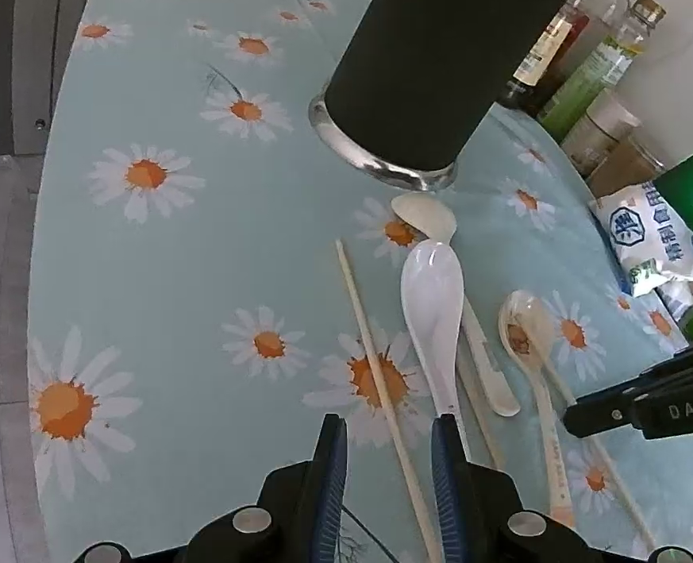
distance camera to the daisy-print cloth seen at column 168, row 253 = 22.0 cm
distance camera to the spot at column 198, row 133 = 28.2 cm
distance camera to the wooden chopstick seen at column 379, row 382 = 21.9 cm
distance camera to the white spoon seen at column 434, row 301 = 24.1 cm
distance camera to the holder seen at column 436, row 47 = 25.9 cm
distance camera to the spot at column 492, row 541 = 7.2 cm
